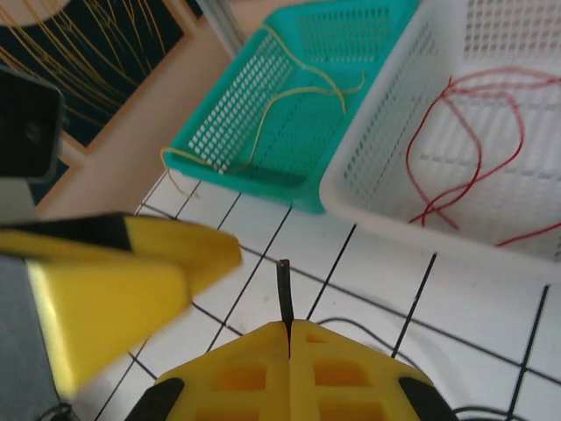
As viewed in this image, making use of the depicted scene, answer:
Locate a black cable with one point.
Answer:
(282, 290)

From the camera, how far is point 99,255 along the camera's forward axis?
0.321 ft

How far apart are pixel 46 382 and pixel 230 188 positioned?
13.28 inches

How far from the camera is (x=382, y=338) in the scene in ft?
1.156

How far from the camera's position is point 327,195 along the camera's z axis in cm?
34.3

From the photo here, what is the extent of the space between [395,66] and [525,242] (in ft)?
0.780

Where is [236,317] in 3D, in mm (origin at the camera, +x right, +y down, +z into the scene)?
(-55, 131, 436)

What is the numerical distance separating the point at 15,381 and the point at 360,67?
1.975 ft

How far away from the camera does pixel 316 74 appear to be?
0.614m

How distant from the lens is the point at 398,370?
0.213ft

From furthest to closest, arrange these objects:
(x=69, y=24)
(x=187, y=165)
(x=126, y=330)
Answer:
(x=69, y=24)
(x=187, y=165)
(x=126, y=330)

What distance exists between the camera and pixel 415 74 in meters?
0.436

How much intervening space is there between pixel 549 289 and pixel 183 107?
0.693 meters

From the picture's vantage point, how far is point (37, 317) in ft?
0.268

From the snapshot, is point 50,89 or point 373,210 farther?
point 373,210

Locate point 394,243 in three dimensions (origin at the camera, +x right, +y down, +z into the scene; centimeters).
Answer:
(13.2, 3.4, 40.0)

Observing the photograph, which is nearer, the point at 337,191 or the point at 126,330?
the point at 126,330

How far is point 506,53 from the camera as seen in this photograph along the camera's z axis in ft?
1.455
